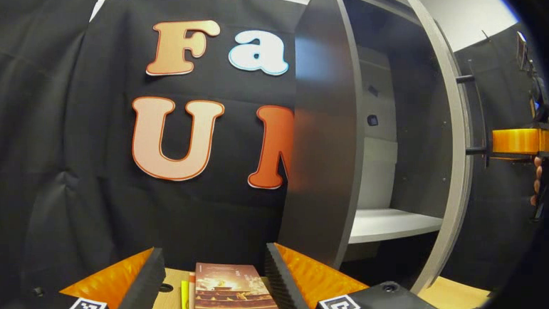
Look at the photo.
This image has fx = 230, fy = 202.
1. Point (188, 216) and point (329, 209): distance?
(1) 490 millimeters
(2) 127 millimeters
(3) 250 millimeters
1
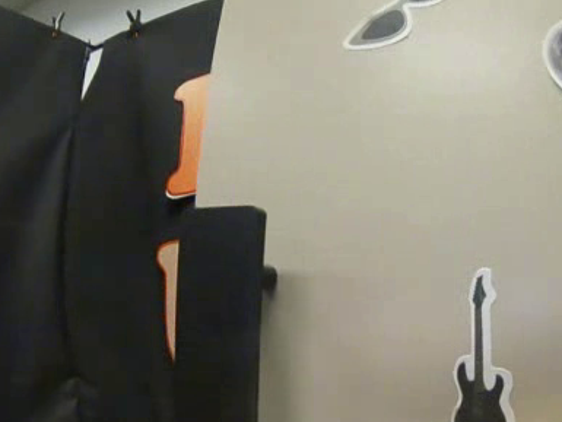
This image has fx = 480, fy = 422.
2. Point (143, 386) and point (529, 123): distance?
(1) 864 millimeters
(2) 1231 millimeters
1
